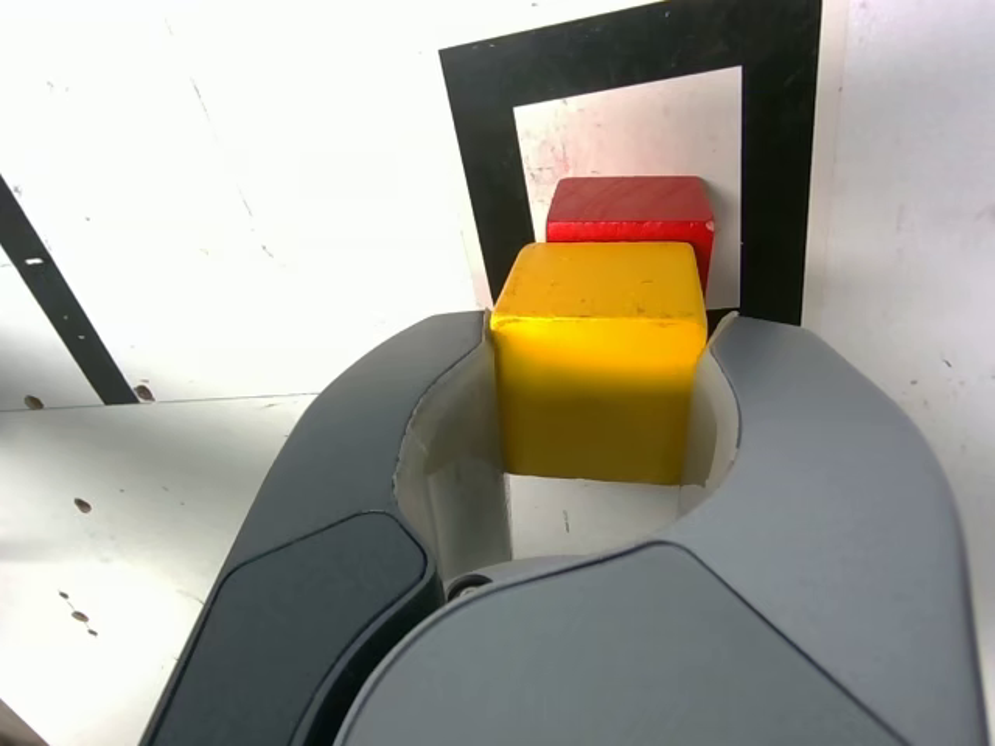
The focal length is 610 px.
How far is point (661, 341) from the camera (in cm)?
10.8
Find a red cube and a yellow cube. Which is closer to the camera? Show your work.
Red cube: pixel (596, 209), depth ≈ 15.5 cm
Yellow cube: pixel (599, 330), depth ≈ 11.0 cm
Depths: 11.0 < 15.5
Closer: yellow cube
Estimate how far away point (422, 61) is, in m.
0.171
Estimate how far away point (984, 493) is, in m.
0.210
